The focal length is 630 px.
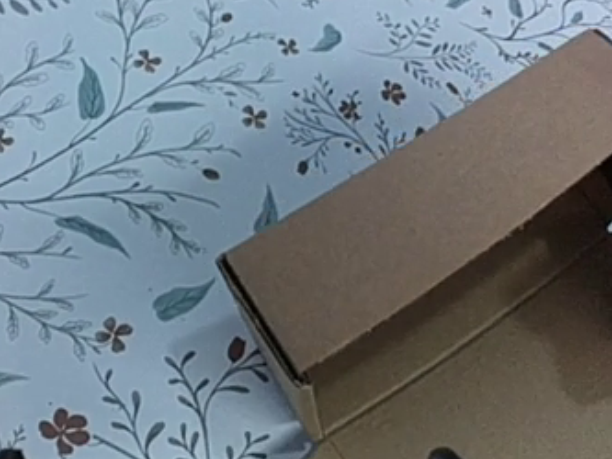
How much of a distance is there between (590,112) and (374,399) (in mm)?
142

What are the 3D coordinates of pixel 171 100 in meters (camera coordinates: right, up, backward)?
(-0.067, 0.065, -0.303)

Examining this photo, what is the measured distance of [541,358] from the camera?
0.859ft

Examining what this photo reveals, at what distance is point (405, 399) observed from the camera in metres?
0.26

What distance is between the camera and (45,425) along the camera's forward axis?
0.23m

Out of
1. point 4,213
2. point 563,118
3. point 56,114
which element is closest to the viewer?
point 563,118

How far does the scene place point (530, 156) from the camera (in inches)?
8.01

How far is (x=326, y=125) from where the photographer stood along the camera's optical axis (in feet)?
1.10

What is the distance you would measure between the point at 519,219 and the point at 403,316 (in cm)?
9.0

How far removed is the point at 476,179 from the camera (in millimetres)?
201

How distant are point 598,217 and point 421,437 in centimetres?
13.5

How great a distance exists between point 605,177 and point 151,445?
0.22m

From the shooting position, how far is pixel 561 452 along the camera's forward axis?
0.806 ft

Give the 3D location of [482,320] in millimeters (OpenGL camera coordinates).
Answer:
(78, -41, -268)

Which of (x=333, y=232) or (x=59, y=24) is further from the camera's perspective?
(x=59, y=24)

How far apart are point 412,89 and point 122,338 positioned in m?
0.23

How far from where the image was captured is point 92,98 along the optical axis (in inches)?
11.25

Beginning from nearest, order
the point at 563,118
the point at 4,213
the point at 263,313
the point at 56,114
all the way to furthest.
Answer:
the point at 263,313
the point at 563,118
the point at 4,213
the point at 56,114

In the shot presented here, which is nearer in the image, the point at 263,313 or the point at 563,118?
the point at 263,313

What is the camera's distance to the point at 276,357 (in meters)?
0.18

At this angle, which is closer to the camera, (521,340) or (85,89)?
(521,340)

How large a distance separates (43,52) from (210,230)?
12.3 centimetres

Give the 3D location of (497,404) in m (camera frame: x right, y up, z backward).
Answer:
(0.082, -0.075, -0.255)
